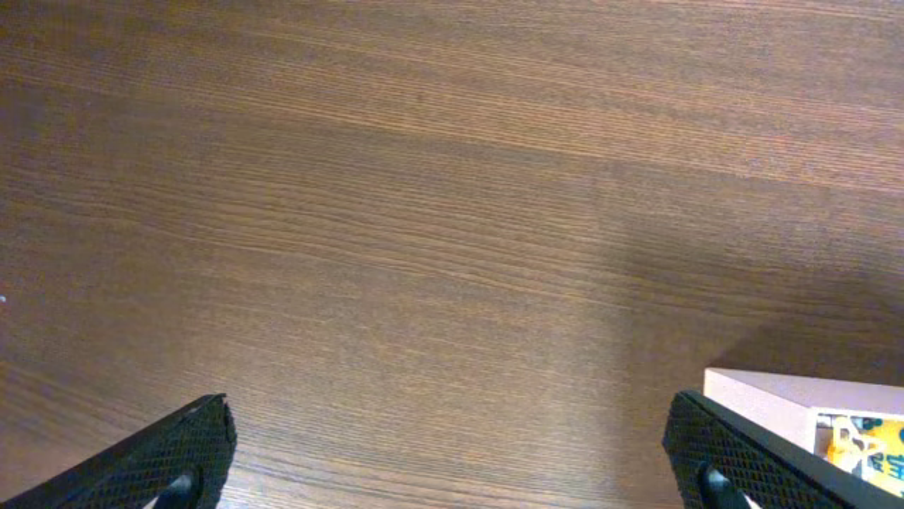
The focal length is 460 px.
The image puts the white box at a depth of twenty-three centimetres.
